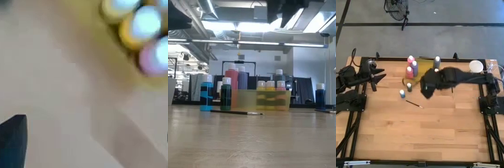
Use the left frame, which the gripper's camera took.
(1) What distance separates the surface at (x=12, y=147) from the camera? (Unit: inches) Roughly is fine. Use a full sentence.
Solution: The range from the camera to the surface at (x=12, y=147) is 3 inches.
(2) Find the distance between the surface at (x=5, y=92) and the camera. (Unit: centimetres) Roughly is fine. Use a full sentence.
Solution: In camera coordinates, the surface at (x=5, y=92) has a depth of 34 centimetres.
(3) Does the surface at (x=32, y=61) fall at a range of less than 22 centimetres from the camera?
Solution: No.
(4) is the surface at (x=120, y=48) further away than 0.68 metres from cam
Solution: No.
